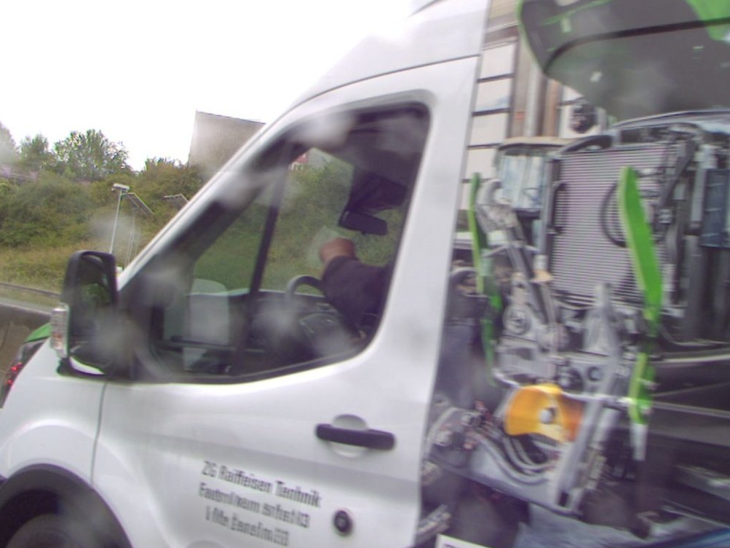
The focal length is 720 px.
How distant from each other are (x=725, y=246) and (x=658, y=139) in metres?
0.36

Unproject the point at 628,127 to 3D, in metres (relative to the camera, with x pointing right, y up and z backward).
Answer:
(0.56, 0.29, -1.50)

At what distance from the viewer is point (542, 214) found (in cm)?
159

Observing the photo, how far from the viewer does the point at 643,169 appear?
52.1 inches

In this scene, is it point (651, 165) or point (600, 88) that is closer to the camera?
point (651, 165)

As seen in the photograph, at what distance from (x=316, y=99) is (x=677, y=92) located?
92cm

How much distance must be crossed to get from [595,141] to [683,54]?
8.6 inches

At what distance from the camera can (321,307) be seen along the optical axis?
7.39 feet

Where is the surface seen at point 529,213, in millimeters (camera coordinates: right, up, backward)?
(372, 129, -1607)

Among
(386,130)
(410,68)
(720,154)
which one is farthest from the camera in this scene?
(386,130)

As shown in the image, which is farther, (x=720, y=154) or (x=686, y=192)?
(x=686, y=192)

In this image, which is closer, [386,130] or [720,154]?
[720,154]

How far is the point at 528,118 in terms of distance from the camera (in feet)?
5.42

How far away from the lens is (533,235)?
1.40 metres

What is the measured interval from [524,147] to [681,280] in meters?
0.42

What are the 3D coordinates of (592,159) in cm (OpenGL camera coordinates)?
(45, 21, -140)

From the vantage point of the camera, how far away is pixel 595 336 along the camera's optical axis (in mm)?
1468

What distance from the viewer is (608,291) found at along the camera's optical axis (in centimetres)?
134

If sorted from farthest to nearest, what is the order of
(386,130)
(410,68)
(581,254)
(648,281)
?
(386,130) → (410,68) → (648,281) → (581,254)

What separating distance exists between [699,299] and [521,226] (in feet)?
1.24

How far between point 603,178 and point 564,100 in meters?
0.19

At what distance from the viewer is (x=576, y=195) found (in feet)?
4.58

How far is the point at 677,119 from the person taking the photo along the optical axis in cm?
141
